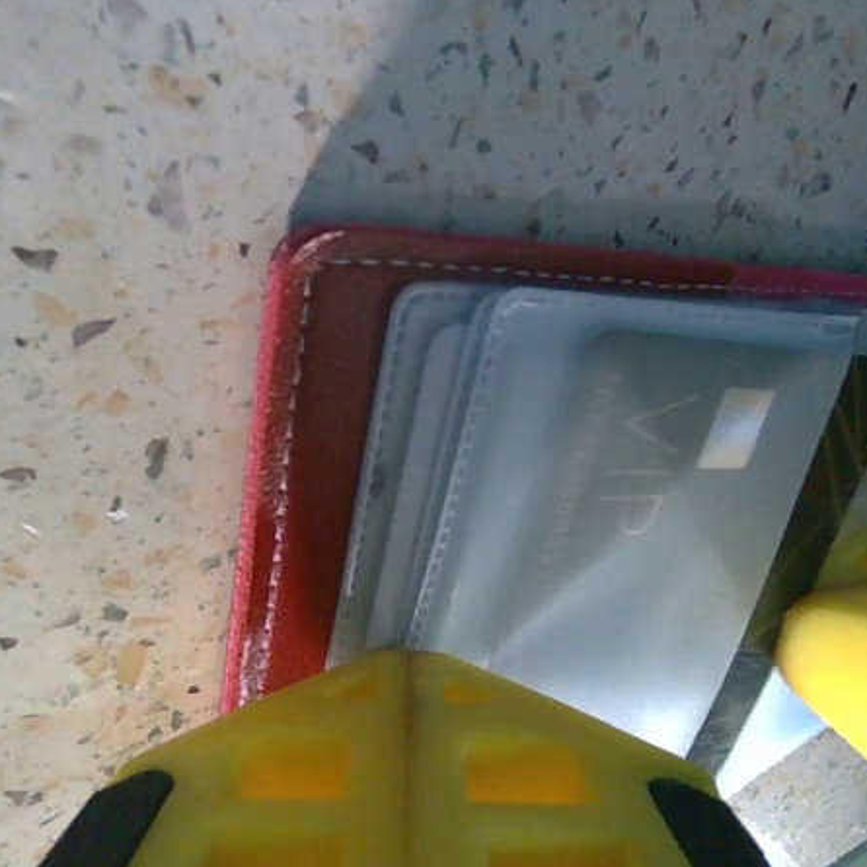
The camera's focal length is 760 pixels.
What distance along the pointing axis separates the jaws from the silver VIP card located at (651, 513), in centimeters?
Looks like 1.1 centimeters.

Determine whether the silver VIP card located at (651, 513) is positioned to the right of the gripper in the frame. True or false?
true

